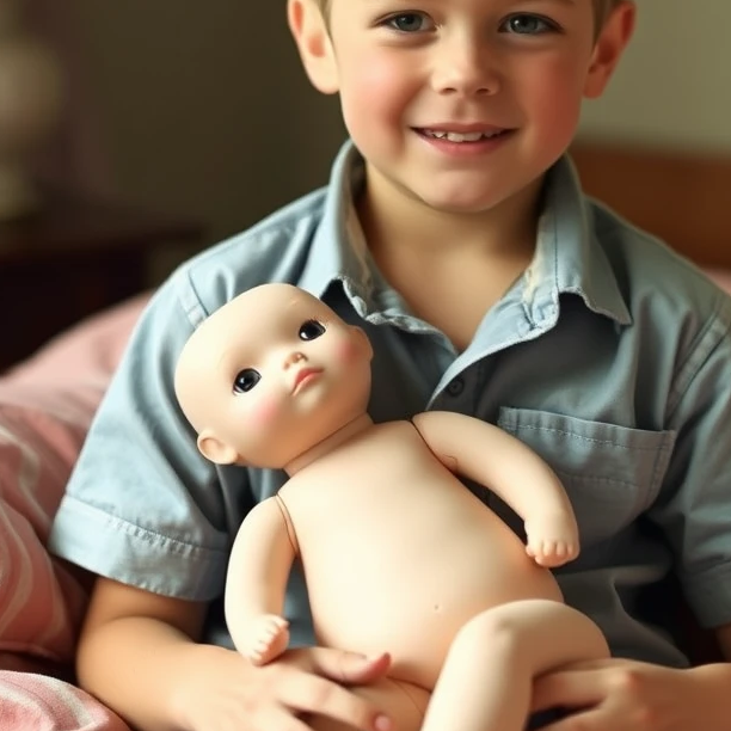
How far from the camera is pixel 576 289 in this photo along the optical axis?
1.11 m

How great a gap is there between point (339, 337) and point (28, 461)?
34cm

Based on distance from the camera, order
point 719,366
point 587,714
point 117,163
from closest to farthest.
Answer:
1. point 587,714
2. point 719,366
3. point 117,163

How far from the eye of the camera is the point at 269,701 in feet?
3.10

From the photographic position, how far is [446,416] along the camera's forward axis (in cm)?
105

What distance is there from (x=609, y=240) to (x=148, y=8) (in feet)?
5.03

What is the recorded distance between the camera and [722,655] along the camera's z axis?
119 centimetres

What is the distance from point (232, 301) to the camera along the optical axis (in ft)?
3.39

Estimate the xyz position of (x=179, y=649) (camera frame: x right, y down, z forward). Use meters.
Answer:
(-0.11, 0.17, 1.06)

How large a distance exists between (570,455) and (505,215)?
0.58 feet

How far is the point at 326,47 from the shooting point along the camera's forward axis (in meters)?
1.17

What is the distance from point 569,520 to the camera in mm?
981

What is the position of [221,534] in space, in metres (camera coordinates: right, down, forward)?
(-0.09, 0.11, 1.12)

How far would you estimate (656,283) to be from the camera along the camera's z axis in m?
1.14

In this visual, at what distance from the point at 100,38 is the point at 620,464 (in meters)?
1.63

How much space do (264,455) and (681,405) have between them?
0.94 ft

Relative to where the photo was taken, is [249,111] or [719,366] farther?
[249,111]

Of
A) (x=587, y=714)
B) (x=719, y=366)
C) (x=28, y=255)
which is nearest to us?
(x=587, y=714)

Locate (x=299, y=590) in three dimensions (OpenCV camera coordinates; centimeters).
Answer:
(-4, 14, 109)

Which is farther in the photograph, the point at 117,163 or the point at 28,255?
the point at 117,163

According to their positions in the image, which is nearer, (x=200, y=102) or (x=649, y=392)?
(x=649, y=392)

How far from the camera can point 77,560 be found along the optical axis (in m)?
1.14

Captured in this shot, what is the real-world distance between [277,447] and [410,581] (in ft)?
0.37
